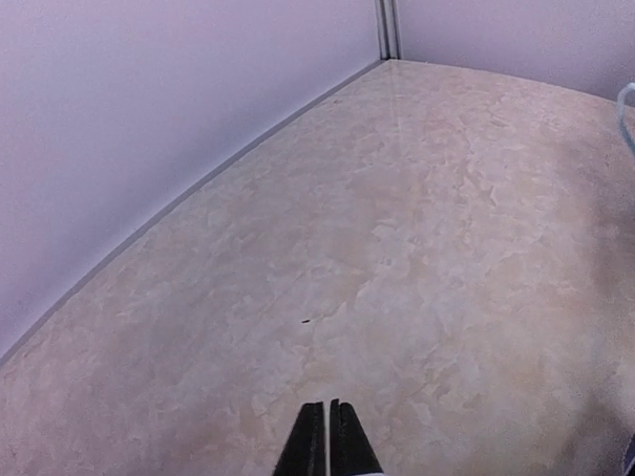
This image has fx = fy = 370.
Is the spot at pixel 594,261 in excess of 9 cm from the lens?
yes

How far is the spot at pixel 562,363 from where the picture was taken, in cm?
about 17.4 cm

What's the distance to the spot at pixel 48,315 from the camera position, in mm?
about 289 mm

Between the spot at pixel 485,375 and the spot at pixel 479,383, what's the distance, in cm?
about 0.6 cm

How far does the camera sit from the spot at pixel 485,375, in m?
about 0.182 m

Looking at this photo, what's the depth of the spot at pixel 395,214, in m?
about 0.294 m

